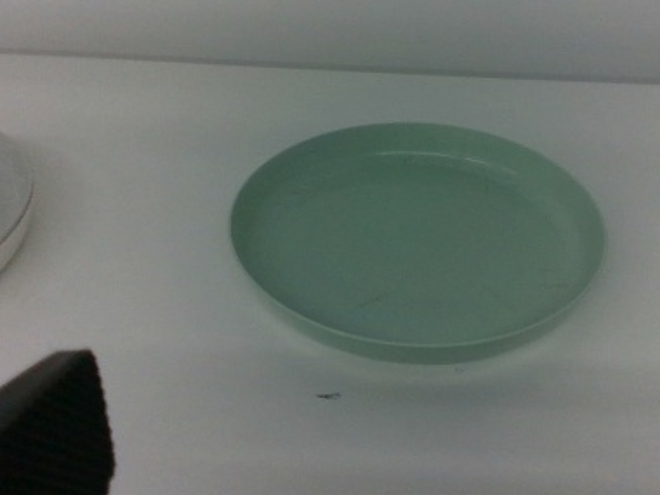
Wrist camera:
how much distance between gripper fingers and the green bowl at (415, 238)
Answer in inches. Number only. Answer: 11.7
